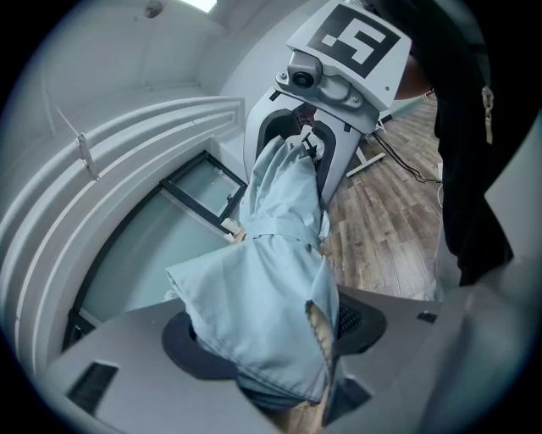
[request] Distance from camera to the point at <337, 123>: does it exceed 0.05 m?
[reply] Yes
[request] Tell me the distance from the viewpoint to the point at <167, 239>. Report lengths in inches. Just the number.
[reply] 44.7
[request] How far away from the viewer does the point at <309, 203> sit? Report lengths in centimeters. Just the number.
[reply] 11.3
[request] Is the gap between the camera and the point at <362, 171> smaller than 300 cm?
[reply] Yes
